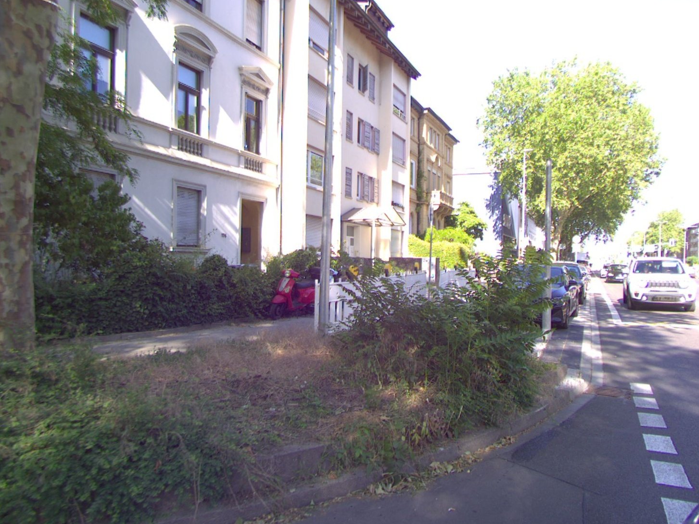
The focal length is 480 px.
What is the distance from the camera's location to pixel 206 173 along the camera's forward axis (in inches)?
612

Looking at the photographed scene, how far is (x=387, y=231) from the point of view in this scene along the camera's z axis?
2771 centimetres

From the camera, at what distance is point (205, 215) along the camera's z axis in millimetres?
15541

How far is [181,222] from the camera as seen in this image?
1483 cm

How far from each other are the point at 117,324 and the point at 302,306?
4.48 m

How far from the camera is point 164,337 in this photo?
838 cm

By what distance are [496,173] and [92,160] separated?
5660 centimetres

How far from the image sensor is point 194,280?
9.10 meters

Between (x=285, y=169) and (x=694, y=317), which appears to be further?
(x=285, y=169)

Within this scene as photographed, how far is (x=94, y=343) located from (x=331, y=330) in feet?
12.9

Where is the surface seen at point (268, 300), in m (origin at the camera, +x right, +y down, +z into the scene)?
(-1.94, 0.88, 11.32)

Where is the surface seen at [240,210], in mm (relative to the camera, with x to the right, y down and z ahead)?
(-4535, -2052, 19684)

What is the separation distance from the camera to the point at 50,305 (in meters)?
7.04

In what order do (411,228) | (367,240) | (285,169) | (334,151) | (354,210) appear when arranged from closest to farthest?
1. (334,151)
2. (285,169)
3. (354,210)
4. (367,240)
5. (411,228)

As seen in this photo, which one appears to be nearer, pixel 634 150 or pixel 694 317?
pixel 694 317

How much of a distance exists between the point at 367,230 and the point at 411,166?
925 cm

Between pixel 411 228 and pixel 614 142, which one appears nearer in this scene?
pixel 411 228

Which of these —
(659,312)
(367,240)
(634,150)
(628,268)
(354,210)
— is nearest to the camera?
(659,312)

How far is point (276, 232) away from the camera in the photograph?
19.2 metres

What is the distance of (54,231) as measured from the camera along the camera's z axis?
29.8 feet

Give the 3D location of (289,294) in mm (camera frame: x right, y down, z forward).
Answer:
(-1403, 725, 11106)

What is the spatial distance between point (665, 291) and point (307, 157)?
1319 centimetres

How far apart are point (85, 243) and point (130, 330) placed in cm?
283
